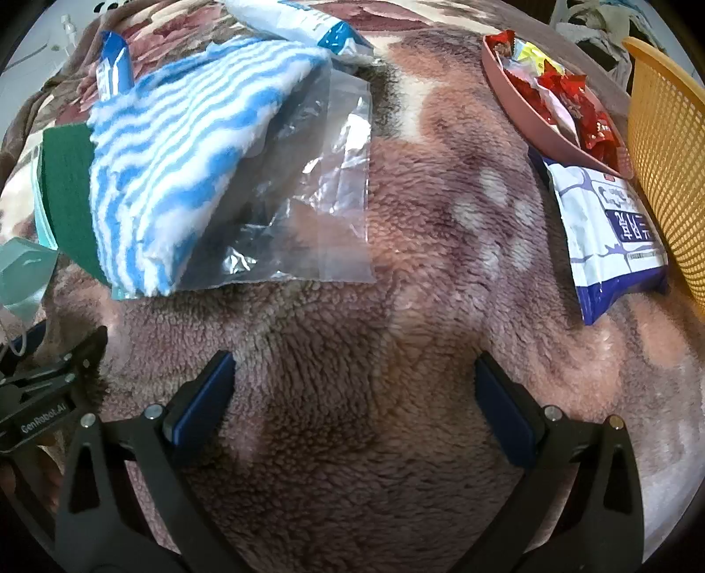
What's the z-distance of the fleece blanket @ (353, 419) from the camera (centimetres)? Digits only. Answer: 18.4
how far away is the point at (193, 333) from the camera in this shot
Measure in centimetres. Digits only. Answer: 20.0
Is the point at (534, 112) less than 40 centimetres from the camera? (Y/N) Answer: Y.
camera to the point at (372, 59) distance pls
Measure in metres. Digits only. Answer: 0.220
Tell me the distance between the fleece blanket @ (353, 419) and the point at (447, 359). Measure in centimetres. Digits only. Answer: 8.6
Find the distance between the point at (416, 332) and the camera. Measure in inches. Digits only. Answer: 8.0
